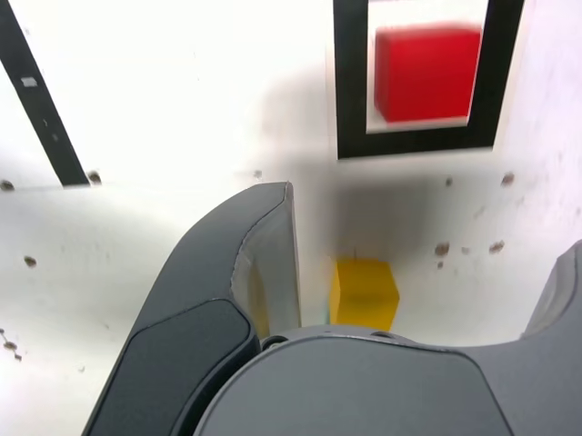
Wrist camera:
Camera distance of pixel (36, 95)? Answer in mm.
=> Somewhere near 212 millimetres.
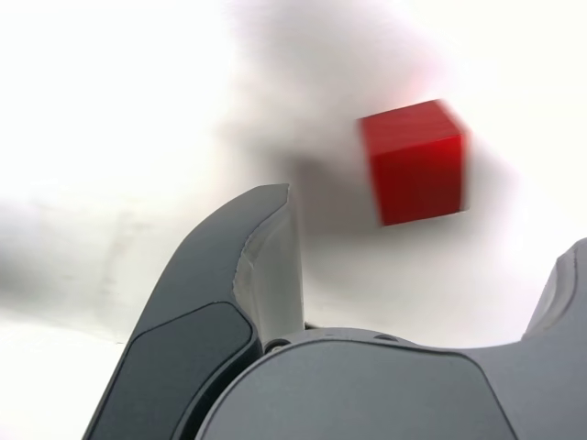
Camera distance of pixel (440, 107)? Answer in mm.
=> Somewhere near 164 millimetres.
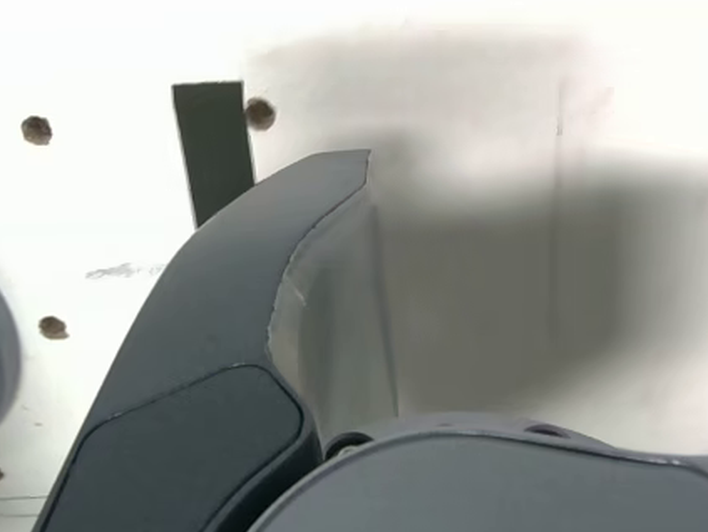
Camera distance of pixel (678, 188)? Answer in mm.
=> Somewhere near 198 millimetres.
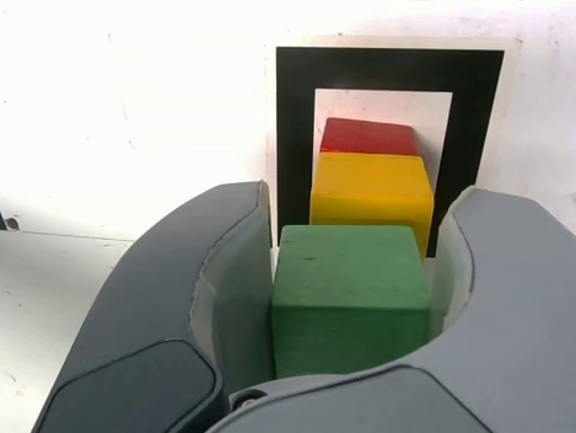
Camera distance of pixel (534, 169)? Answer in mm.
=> Somewhere near 231 millimetres.
